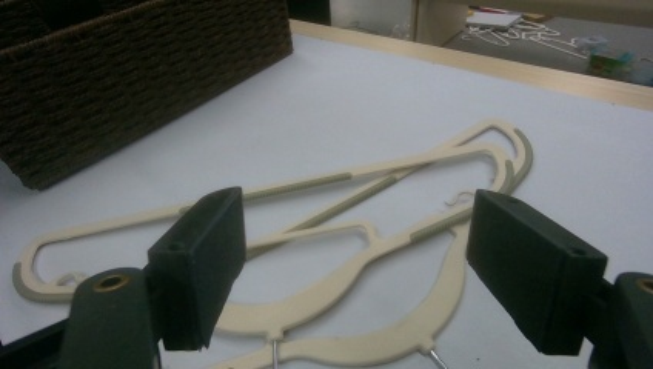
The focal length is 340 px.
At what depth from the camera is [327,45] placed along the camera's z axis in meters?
0.518

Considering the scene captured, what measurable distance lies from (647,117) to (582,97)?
5.6 centimetres

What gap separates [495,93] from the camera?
1.222 feet

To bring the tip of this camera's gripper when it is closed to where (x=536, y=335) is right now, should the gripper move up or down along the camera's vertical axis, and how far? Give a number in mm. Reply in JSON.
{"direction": "down", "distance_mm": 27}

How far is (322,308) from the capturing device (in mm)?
215

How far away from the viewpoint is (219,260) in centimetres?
8.1

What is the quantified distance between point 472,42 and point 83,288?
7.290 ft

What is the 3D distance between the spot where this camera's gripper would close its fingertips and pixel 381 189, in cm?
17.8

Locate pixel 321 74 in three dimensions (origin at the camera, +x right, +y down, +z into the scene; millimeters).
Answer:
(-6, -148, 450)

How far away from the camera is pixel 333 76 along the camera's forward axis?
1.455 feet

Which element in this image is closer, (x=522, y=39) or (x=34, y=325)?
(x=34, y=325)

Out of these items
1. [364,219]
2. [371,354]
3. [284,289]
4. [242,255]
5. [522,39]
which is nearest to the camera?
[242,255]

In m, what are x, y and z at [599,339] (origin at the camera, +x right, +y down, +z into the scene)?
(0.053, 0.030, 0.065)

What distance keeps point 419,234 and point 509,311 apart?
16.2 cm

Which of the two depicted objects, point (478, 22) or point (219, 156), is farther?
point (478, 22)

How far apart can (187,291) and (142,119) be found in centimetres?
36.3

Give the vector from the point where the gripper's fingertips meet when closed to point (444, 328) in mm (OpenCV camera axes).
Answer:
(62, 80, 87)

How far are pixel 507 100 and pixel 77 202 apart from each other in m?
0.447

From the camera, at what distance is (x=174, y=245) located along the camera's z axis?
0.069m

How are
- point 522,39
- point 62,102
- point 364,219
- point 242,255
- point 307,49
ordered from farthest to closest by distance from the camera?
1. point 522,39
2. point 307,49
3. point 62,102
4. point 364,219
5. point 242,255

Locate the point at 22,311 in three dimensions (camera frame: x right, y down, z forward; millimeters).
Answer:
(-217, 91, 239)

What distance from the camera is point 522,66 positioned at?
0.452m

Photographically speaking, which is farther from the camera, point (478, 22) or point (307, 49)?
point (478, 22)

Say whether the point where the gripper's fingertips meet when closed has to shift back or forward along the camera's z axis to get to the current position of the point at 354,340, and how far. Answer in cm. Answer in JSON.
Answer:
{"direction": "forward", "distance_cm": 8.7}

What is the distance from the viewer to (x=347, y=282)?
226 millimetres

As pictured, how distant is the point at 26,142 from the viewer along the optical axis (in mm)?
306

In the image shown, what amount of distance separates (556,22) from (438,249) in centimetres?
238.1
